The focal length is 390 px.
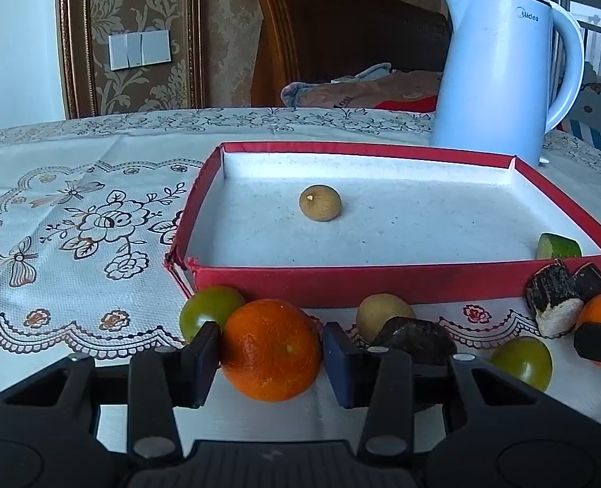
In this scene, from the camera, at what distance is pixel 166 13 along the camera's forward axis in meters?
0.875

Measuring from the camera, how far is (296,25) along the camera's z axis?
46.14 inches

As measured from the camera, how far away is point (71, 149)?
0.447 m

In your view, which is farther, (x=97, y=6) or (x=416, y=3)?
(x=416, y=3)

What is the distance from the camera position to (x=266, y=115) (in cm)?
59.7

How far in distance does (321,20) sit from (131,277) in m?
1.339

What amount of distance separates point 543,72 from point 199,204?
418 mm

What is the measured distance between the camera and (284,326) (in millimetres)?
146

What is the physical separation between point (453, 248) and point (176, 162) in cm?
29.3

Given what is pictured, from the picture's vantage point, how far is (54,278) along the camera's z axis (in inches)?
8.91

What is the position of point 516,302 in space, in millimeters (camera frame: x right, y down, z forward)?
(144, 39, 234)

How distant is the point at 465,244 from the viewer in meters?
0.291

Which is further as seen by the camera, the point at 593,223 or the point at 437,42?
the point at 437,42

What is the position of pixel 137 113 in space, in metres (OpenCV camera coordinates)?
(-0.271, -0.218, 0.596)

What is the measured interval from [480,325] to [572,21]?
0.440 m

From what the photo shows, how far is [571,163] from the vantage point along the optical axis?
529mm

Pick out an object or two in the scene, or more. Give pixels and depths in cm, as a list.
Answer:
- orange (273,349): 14.1 cm
- longan (320,202): 29.6 cm
- wooden headboard (328,38): 131.0 cm
